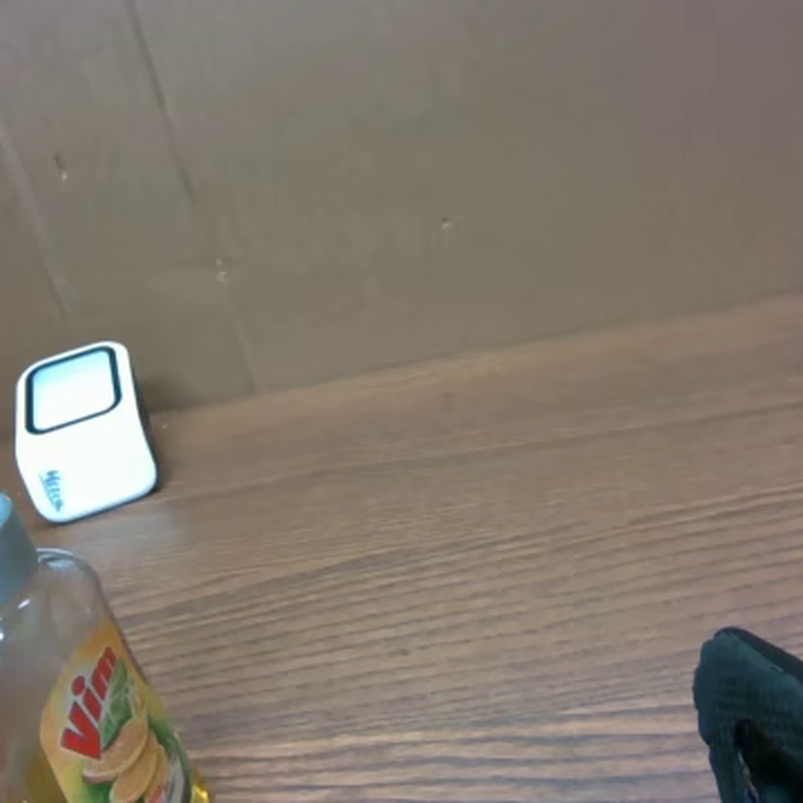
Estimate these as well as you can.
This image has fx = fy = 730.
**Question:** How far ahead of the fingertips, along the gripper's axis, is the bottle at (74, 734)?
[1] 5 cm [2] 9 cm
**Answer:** 2

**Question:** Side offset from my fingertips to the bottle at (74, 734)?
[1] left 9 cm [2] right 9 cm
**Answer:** 1

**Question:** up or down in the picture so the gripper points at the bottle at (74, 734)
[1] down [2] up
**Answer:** 1

